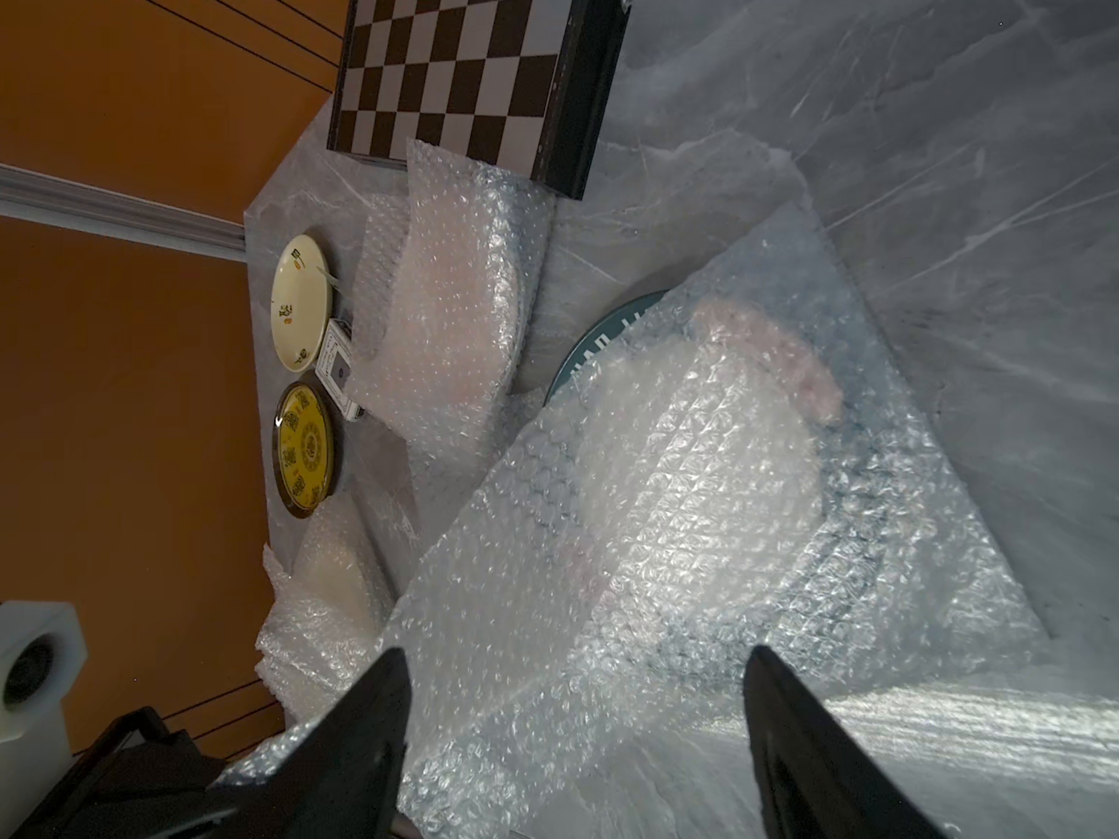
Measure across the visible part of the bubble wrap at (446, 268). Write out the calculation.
Physical size ≈ 18.6 cm
Edge pixels: (405, 439), (473, 160)
Size in pixels = √((473 − 405)² + (439 − 160)²) = 287 px
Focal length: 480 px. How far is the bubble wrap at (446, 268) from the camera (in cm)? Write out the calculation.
Distance = focal length × physical size / size in pixels = 480 × 18.6 / 287 = 31.1 cm
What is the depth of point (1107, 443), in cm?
18.3
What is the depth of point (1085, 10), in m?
0.187
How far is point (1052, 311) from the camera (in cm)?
19.2
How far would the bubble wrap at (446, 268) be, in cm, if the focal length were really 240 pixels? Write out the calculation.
Distance = focal length × physical size / size in pixels = 240 × 18.6 / 287 = 15.6 cm
